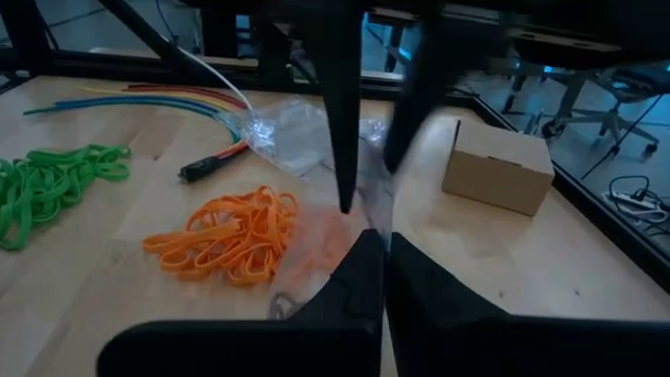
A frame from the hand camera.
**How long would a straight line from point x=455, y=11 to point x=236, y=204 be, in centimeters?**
Estimated: 24.3 cm.

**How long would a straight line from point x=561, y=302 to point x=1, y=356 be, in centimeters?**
Estimated: 37.8 cm.

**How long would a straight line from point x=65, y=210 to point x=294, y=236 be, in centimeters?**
Estimated: 20.1 cm.

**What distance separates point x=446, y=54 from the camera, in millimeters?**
I'd say 117 mm.

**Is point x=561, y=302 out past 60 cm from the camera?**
no

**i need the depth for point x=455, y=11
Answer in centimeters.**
12.4 cm.

